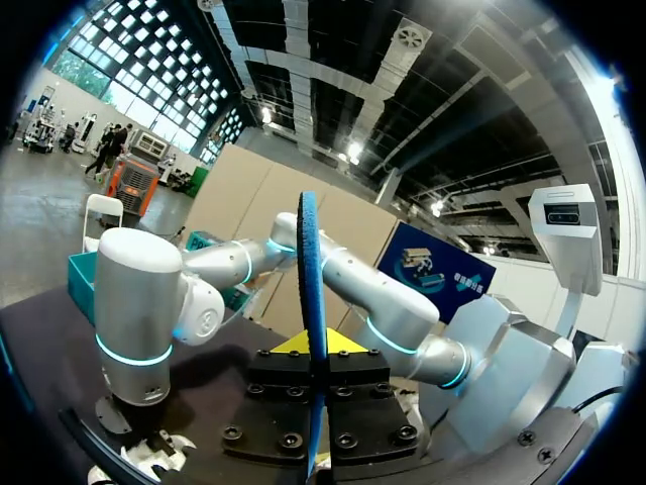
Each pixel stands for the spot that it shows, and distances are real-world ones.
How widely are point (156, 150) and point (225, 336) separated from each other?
2941mm

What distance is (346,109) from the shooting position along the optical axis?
5799 mm

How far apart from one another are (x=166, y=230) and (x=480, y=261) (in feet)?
16.01

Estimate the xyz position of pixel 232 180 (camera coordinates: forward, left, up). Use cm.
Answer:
(236.3, 108.4, 82.3)

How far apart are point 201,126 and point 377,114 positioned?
681.6cm

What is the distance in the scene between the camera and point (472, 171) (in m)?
5.17

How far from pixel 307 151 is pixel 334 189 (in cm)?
646.1

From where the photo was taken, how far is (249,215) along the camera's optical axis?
2.37 metres

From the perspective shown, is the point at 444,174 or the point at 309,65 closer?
the point at 309,65

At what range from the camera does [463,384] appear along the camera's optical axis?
0.34m

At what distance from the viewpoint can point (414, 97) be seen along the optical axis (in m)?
4.17

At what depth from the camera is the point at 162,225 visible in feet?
11.52

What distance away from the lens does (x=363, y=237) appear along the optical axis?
2173mm

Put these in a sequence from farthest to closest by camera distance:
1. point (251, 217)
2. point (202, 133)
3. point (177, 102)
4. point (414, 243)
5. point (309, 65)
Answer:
point (202, 133) → point (177, 102) → point (309, 65) → point (251, 217) → point (414, 243)

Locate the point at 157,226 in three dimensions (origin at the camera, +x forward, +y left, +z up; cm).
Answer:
(333.5, 326.0, 41.7)

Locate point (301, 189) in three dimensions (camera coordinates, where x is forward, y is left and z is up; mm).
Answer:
(2337, 225, 655)

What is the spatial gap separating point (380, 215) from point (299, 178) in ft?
3.27

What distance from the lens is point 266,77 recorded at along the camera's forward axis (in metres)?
5.41

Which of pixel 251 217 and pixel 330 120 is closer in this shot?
pixel 251 217

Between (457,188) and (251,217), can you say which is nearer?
(251,217)

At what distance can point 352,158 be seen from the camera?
7618 millimetres

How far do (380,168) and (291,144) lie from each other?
3631mm

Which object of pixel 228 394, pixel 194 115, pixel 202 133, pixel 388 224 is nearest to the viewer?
pixel 228 394
